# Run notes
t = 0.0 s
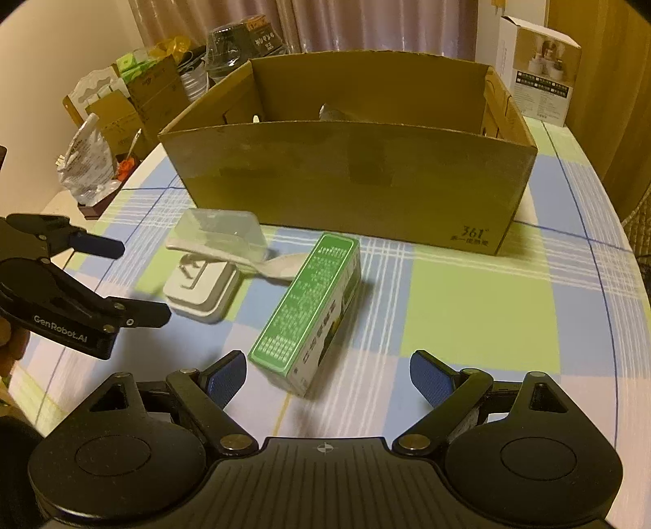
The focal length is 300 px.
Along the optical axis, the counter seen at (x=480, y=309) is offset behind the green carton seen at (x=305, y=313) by 0.042 m.
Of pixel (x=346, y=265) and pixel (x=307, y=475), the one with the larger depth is pixel (x=346, y=265).
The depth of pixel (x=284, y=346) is 0.185 m.
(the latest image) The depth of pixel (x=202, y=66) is 1.175 m.
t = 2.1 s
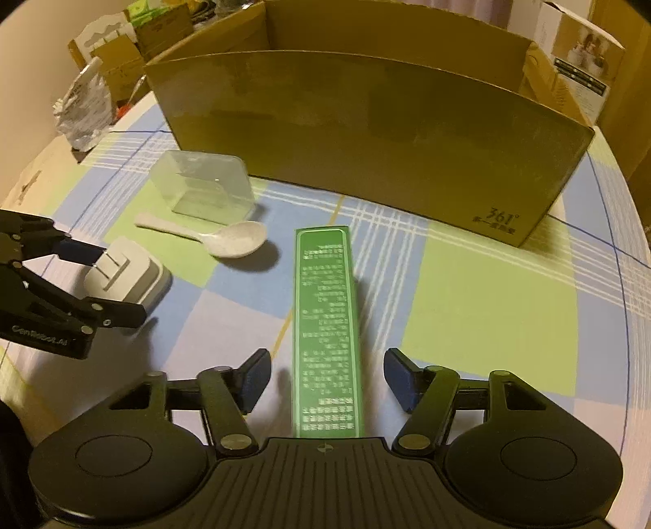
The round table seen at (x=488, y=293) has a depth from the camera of 0.202 m.
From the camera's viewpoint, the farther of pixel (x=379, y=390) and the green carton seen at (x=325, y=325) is pixel (x=379, y=390).
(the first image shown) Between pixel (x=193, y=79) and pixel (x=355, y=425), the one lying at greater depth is pixel (x=193, y=79).
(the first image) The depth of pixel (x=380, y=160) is 0.217 m.
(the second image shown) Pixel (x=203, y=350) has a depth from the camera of 0.198 m.
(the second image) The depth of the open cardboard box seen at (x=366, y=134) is 0.187 m.
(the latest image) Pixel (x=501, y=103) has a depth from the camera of 0.126 m.
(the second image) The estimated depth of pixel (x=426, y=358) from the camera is 0.185 m.
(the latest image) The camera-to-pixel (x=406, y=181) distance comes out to 0.211 m.
